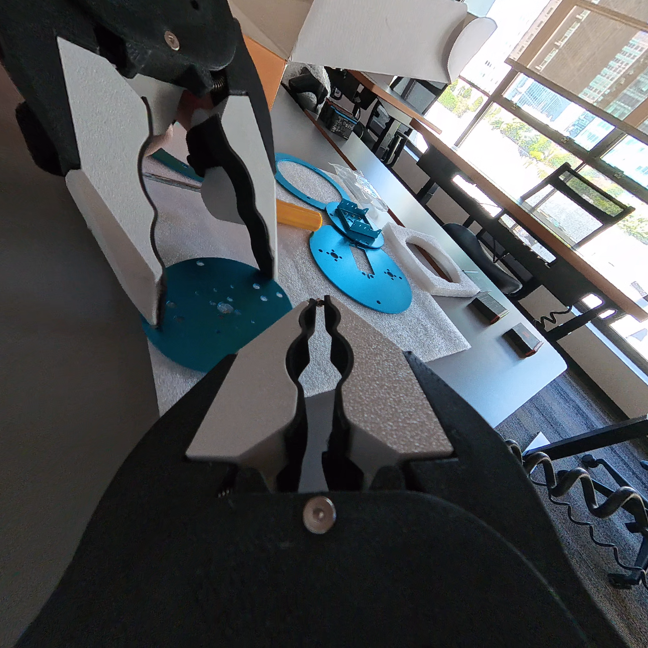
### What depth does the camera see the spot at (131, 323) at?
13.0cm

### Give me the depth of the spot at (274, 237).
16.6cm

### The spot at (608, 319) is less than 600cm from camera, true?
yes

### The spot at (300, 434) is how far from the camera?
7.6cm

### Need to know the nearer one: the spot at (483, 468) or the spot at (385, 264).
the spot at (483, 468)

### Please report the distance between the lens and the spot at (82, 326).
12.0cm

